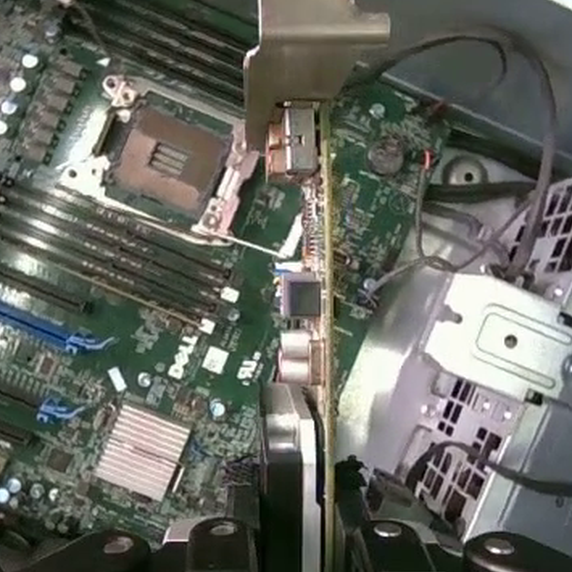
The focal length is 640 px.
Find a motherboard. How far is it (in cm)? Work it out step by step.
Pixel: (78, 295)
Endpoints: (6, 504), (204, 6)
Span in pixels = √((204 - 6)² + (504 - 6)²) = 536 px
Actual span ≈ 30.4 cm
Distance = focal length · actual span / span in pixels = 640 · 30.4 / 536 = 36.3 cm
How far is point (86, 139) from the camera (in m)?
0.358
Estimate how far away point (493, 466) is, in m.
0.291
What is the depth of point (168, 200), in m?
0.359
